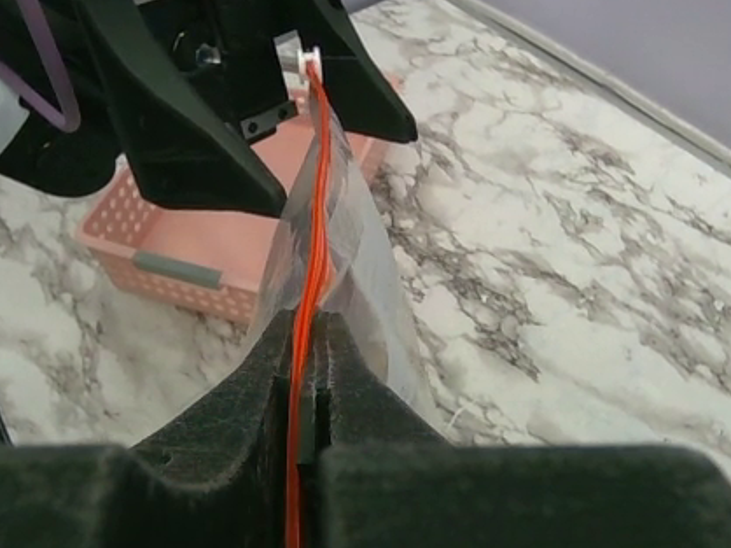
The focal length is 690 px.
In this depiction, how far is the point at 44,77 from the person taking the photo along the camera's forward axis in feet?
1.165

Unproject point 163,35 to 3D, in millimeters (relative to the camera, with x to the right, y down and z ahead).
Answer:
(-93, -110, 308)

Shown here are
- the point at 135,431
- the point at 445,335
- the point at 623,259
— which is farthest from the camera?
the point at 623,259

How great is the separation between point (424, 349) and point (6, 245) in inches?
16.94

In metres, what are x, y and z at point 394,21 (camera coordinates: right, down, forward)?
(0.039, -0.339, 0.910)

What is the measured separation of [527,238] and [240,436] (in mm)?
615

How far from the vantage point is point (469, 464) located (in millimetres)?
34

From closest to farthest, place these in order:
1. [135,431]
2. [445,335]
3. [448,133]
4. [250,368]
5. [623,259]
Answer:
[250,368] < [135,431] < [445,335] < [623,259] < [448,133]

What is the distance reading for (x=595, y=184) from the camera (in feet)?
2.340

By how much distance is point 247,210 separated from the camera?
11.33 inches

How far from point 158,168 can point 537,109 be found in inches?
22.96

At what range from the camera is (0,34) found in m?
0.334

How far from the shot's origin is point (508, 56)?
0.856 m

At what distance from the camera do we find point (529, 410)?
0.559 metres

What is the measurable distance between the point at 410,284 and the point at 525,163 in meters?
0.205

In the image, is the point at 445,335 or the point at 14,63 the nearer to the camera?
the point at 14,63

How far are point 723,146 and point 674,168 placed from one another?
6.9 centimetres

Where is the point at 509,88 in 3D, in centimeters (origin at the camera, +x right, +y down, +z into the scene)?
(17.1, -22.1, 81.5)

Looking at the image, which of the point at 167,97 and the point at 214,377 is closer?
the point at 167,97

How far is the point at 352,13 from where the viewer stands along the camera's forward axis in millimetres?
958

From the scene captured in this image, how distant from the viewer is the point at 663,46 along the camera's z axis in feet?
2.460

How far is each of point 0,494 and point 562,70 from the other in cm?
88.2

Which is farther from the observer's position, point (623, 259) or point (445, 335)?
point (623, 259)
